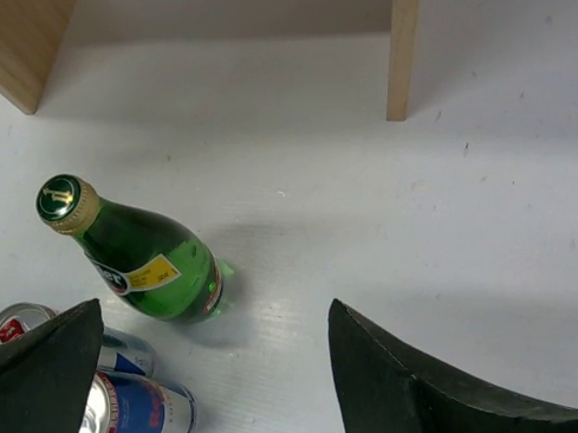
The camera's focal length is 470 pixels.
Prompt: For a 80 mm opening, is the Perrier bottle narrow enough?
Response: yes

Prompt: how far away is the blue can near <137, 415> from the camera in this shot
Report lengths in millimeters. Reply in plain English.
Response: From the viewpoint of this photo, the blue can near <137, 415> is 266 mm away.

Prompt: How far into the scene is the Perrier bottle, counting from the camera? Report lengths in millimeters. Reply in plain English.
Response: The camera sees the Perrier bottle at a depth of 273 mm.

